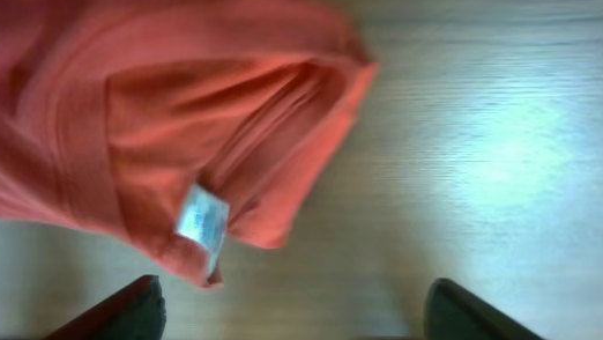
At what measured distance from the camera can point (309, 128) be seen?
0.173 meters

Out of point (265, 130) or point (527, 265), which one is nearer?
point (265, 130)

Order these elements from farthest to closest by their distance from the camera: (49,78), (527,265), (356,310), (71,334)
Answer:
(356,310) > (527,265) > (49,78) > (71,334)

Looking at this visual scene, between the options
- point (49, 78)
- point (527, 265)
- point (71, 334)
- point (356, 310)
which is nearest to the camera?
point (71, 334)

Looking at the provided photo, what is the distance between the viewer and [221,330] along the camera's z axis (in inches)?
14.53

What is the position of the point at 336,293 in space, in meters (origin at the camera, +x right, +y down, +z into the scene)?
(0.029, 0.103, 0.318)

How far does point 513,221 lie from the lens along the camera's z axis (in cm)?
25.4

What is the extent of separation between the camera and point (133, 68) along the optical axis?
16.7 centimetres

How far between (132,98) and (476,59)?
0.168 metres

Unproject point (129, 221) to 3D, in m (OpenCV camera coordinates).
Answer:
(-0.089, 0.027, 0.194)

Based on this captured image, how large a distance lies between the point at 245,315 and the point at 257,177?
0.213 metres

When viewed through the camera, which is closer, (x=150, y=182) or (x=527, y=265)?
(x=150, y=182)

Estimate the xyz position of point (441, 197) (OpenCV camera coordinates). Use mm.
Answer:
(91, 17, 245)

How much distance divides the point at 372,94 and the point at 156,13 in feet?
0.371

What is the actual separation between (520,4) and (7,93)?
24.4cm

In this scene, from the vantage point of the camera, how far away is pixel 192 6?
6.01 inches

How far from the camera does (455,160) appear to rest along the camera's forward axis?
22.6 centimetres

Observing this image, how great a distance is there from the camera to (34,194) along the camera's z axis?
186 mm

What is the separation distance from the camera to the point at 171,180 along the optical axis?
18.6 centimetres

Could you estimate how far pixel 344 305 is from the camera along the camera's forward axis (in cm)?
32.9

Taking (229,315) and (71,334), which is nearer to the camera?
(71,334)

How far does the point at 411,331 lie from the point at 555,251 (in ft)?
0.468

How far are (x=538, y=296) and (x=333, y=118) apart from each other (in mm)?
253
